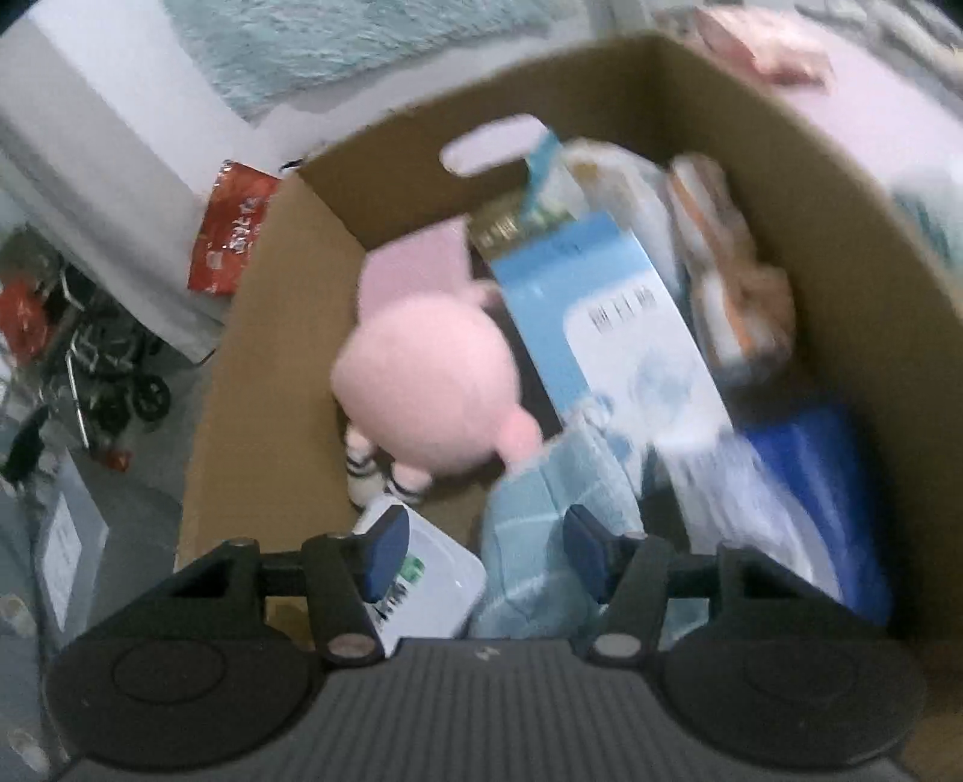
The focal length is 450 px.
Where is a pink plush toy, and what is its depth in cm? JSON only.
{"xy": [426, 376], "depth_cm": 19.8}
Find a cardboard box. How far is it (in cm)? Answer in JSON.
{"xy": [265, 416], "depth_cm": 20.3}
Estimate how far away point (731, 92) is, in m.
0.162
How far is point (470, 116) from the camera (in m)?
0.259
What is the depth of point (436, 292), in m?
0.292
